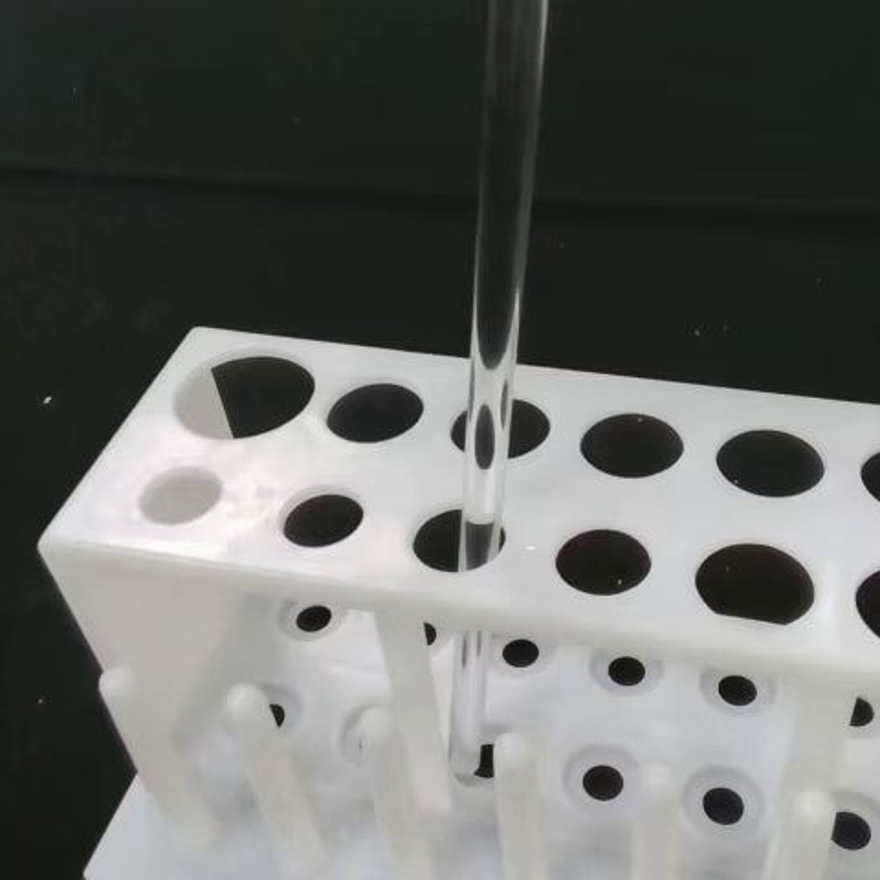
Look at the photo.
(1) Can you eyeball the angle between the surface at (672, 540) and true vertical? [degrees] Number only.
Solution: 89
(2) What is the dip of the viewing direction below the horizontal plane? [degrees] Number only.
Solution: 44
